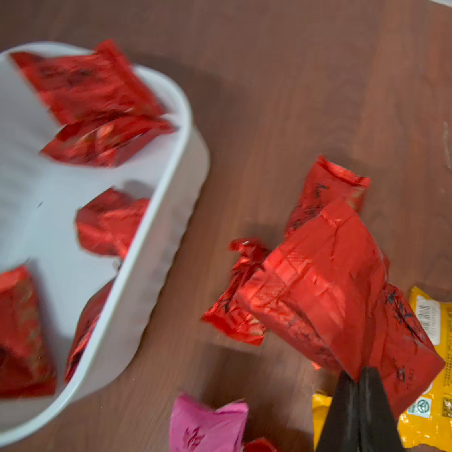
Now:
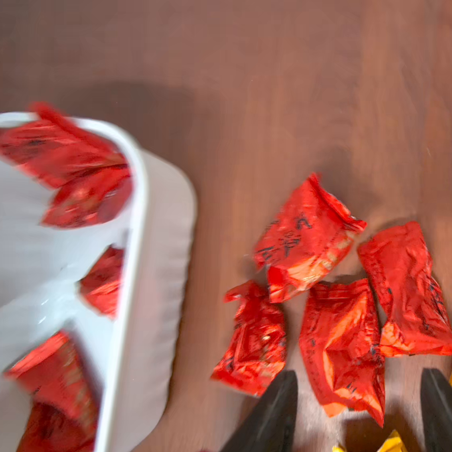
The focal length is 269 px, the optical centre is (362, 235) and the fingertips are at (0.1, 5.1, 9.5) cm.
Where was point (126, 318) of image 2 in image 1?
[142, 239]
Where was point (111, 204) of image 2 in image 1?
[126, 149]
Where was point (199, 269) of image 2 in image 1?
[198, 225]
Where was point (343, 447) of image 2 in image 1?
[323, 393]
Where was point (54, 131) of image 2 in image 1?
[102, 68]
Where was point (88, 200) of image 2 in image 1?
[108, 138]
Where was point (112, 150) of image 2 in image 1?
[150, 100]
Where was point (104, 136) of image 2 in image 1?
[150, 86]
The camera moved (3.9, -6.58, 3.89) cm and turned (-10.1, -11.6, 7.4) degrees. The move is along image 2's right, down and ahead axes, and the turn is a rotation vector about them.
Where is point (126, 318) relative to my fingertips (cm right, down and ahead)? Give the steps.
Same point in image 1: (142, 239)
Lens distortion: small
Corrected for the turn = (142, 239) rotated by (10.1, 11.6, -7.4) degrees = (219, 216)
Shift in y = 216 - 318 = -102 px
Pixels from centre = 216 - 235 = -19 px
Depth = (focal length × move down - pixels from centre × move ahead) / shift = (269 × (-6.58) - (-19) × 3.89) / (-102) = (-1770.02 - (-73.91)) / (-102) = -1696.11 / (-102) = 16.6 cm
Right of the camera ≈ -14.6 cm
Down from the camera ≈ 4.8 cm
Offset = (right, down, depth) - fingertips = (-14.6, 4.8, 16.6) - (0.1, 5.1, 9.5) = (-14.7, -0.3, 7.1) cm
Would the fingertips close on that exact spot? no
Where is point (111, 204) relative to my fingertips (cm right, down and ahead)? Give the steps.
Same point in image 1: (126, 149)
Lens distortion: small
Corrected for the turn = (126, 149) rotated by (10.1, 11.6, -7.4) degrees = (188, 136)
Shift in x = 188 - 111 = 77 px
Pixels from centre = 188 - 362 = -174 px
Depth = (focal length × move right - pixels from centre × move ahead) / shift = (269 × 3.9 - (-174) × 3.89) / 77 = (1049.1 - (-676.86)) / 77 = 1725.96 / 77 = 22.4 cm
Right of the camera ≈ -21.0 cm
Down from the camera ≈ -2.4 cm
Offset = (right, down, depth) - fingertips = (-21.0, -2.4, 22.4) - (0.1, 5.1, 9.5) = (-21.1, -7.5, 12.9) cm
Would the fingertips close on that exact spot? no
